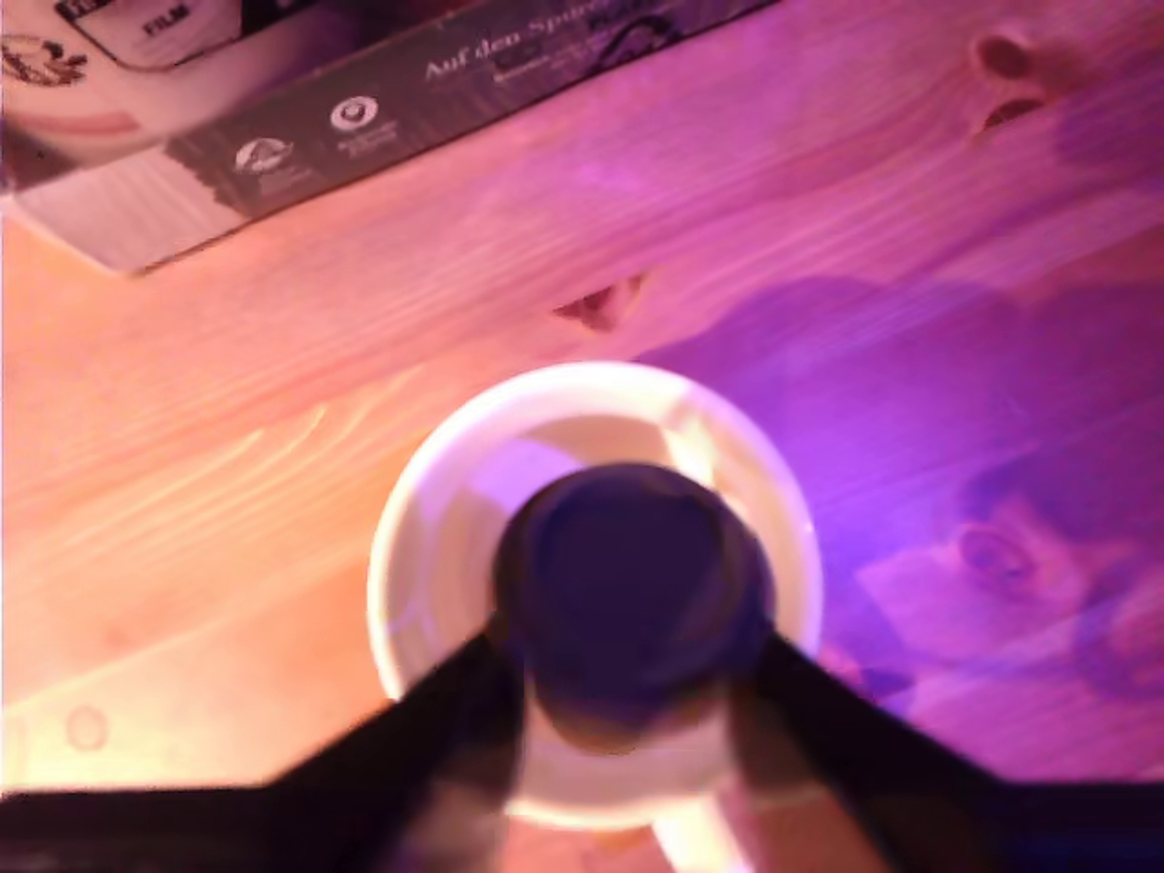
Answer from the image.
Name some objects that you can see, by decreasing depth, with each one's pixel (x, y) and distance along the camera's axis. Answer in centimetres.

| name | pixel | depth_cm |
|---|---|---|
| white mug | [88, 80] | 17.1 |
| white mug | [441, 528] | 15.5 |

